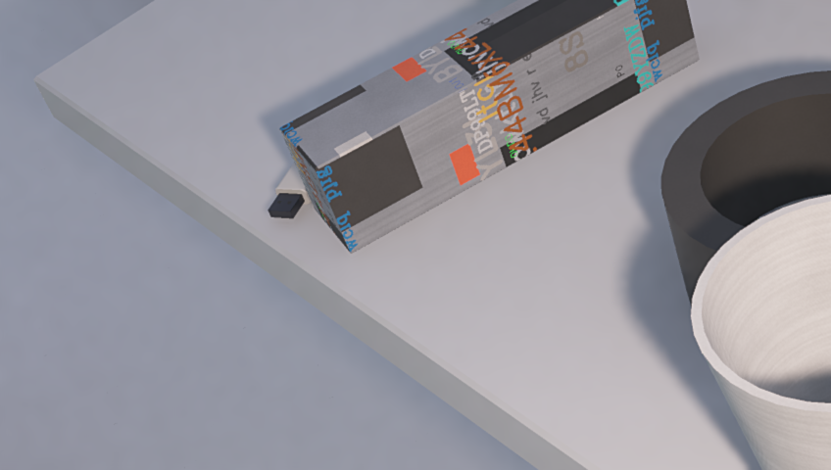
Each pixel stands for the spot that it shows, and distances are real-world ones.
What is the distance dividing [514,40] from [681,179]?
130 millimetres

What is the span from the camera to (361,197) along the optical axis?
2.138ft

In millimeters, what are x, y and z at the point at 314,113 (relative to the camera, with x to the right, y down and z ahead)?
(-43, -51, 666)

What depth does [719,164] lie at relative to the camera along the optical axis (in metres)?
0.579

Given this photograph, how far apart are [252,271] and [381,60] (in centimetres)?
106.3

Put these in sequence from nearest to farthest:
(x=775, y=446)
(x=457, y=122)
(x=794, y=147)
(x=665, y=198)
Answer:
(x=775, y=446)
(x=665, y=198)
(x=794, y=147)
(x=457, y=122)

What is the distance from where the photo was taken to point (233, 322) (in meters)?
1.754

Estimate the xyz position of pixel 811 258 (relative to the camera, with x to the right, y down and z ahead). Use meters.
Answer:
(0.122, 0.007, 0.487)

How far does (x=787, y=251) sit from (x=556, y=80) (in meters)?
0.202

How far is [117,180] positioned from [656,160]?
1.474m

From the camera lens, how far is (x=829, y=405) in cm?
41.8

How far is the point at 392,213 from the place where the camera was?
0.663m

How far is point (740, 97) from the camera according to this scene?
588 millimetres

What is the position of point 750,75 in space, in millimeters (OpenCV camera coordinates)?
(143, -68, 676)

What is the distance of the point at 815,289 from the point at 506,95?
7.93 inches

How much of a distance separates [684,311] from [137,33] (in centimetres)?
40.5

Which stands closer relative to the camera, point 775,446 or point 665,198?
point 775,446

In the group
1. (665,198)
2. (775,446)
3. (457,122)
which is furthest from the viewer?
(457,122)

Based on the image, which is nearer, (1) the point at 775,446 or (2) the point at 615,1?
(1) the point at 775,446

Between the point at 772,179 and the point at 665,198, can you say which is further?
the point at 772,179

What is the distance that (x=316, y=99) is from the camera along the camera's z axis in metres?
0.763

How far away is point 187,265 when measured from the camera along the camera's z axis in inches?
73.21

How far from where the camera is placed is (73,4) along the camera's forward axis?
2.464m
